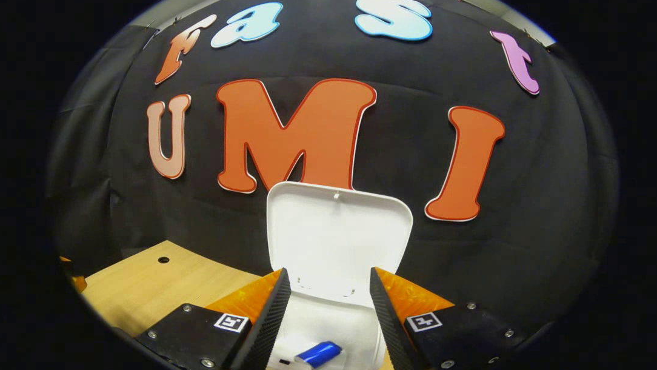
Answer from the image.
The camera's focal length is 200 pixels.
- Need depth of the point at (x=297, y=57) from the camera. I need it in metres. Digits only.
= 0.321
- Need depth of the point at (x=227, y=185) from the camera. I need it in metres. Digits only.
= 0.439
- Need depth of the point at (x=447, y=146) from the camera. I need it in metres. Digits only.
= 0.335
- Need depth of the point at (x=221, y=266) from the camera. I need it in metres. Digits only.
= 0.577
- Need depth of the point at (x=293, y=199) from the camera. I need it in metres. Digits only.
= 0.240
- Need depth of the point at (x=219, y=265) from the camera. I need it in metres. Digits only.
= 0.581
